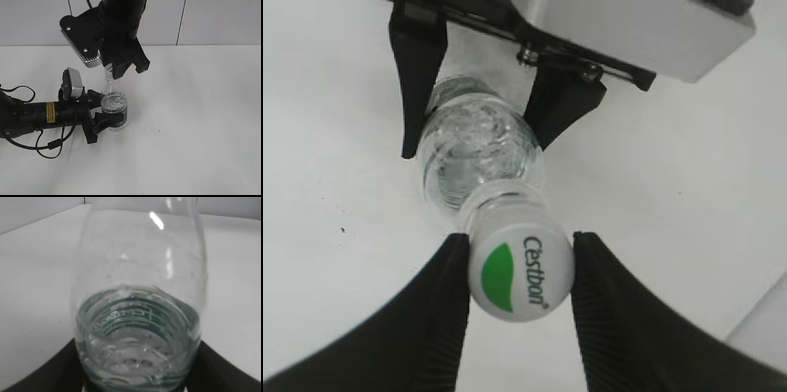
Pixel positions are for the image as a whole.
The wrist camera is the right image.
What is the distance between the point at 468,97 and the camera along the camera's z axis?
0.20 metres

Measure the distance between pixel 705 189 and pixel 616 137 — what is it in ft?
0.37

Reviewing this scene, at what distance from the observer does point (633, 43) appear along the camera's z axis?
0.11 m

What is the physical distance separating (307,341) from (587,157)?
25.7cm

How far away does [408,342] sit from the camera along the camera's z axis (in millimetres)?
68

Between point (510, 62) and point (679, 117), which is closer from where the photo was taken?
point (510, 62)

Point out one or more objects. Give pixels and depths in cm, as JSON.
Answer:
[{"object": "cap", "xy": [519, 273], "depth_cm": 11.0}]

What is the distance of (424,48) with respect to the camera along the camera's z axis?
167 millimetres

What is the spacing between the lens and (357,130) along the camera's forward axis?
267 millimetres

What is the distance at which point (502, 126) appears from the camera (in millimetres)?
182

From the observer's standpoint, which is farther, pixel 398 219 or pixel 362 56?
pixel 398 219

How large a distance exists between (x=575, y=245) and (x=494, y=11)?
0.10 metres

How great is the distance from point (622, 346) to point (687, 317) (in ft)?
1.26

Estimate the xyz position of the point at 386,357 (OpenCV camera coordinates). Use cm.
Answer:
(-2.2, 2.8, 6.4)

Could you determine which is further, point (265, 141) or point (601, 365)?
point (265, 141)

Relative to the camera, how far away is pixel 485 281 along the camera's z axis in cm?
11.0

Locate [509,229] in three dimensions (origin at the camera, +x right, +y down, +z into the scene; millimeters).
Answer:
(-5, 13, 108)

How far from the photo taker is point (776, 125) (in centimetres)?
36.9
